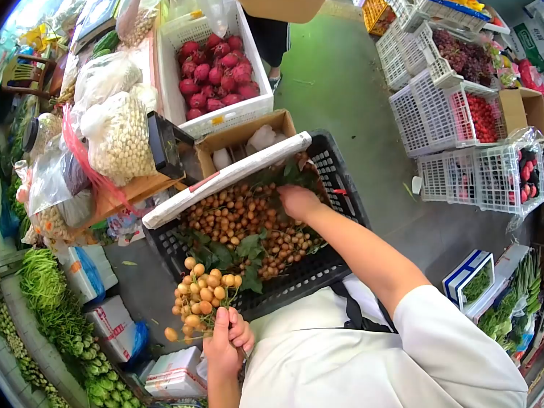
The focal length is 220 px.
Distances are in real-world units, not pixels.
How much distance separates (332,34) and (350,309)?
1855 mm

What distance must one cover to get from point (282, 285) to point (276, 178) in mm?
316

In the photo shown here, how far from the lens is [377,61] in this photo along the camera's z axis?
1359 millimetres

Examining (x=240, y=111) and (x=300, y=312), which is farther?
(x=240, y=111)

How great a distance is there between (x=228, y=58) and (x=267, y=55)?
25.9 centimetres

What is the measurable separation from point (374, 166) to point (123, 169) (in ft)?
4.82

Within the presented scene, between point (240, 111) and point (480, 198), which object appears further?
point (480, 198)

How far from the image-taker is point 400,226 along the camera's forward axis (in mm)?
1480

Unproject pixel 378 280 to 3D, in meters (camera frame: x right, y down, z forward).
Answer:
(0.182, 0.132, 0.338)

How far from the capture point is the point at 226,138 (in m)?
0.81

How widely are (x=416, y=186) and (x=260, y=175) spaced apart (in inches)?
49.63

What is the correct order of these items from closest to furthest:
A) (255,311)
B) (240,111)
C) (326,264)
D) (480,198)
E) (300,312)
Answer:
(300,312) < (255,311) < (326,264) < (240,111) < (480,198)

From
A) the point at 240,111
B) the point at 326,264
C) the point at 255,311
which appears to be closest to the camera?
the point at 255,311

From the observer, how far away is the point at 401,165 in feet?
4.59

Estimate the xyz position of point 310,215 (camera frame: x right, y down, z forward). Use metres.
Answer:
(0.092, 0.026, 0.529)

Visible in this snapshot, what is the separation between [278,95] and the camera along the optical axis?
4.414ft

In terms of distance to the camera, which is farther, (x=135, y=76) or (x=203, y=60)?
(x=203, y=60)

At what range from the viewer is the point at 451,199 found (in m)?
1.06

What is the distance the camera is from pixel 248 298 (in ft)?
1.93

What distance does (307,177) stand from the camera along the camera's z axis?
2.302 feet

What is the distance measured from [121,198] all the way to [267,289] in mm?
512

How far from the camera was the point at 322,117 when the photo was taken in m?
1.36

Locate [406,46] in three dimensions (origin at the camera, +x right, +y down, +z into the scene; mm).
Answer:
(860, -1065, 994)
